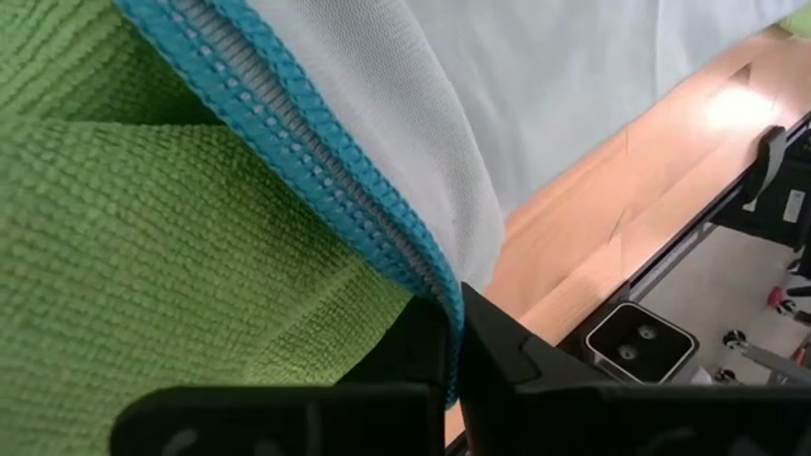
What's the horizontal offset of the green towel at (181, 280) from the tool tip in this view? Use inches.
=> Left by 2.3 inches.
